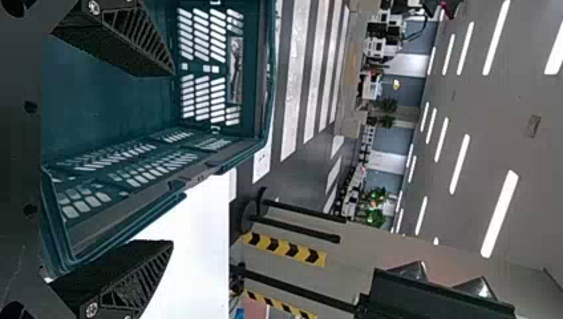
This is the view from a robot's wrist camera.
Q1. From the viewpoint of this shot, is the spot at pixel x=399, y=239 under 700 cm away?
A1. Yes

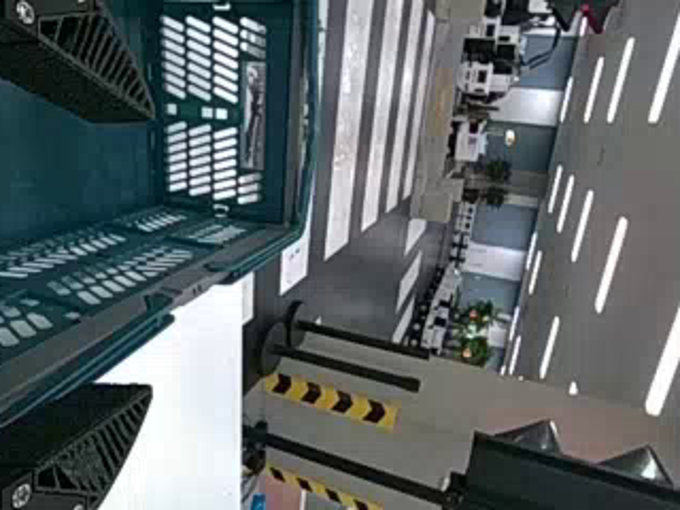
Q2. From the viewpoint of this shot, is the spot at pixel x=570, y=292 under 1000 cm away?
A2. Yes

